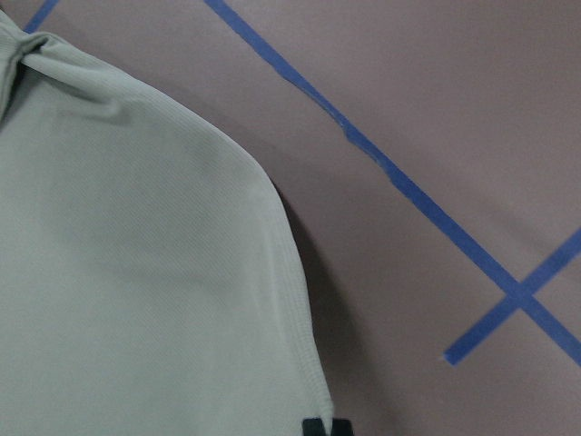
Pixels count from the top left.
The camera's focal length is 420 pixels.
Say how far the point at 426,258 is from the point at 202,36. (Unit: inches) About 8.8 in.
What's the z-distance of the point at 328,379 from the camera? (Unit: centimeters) About 27.6 cm.
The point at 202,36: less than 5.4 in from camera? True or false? False.
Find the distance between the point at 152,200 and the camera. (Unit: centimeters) About 31.1 cm.
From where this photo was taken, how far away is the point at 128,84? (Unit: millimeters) About 302 mm.
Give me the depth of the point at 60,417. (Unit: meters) About 0.317 m.
